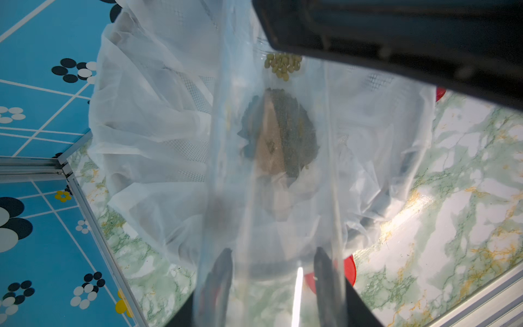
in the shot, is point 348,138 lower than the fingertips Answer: No.
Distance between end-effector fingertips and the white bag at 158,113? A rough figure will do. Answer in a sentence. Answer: I'd put it at 6 inches.
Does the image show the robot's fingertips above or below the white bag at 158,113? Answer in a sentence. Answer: The robot's fingertips appear below the white bag at 158,113 in the image.
